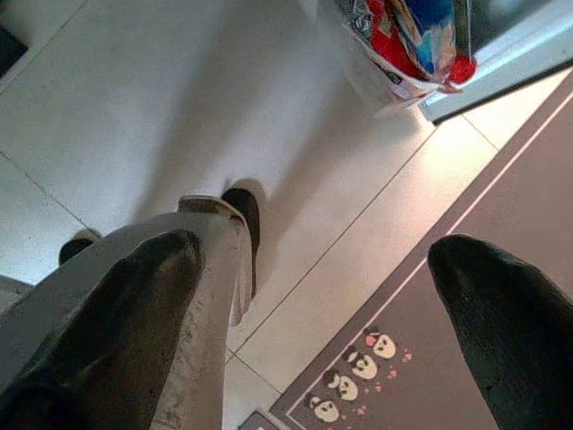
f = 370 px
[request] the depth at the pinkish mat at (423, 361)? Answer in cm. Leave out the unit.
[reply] 64.3
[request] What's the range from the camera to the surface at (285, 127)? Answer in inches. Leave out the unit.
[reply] 23.7
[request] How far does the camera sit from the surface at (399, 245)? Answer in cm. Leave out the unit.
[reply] 63.2
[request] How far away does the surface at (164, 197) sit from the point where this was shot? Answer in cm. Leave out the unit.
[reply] 60.2
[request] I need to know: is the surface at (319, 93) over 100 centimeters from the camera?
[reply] no
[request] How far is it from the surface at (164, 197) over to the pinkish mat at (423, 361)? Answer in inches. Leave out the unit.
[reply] 20.7
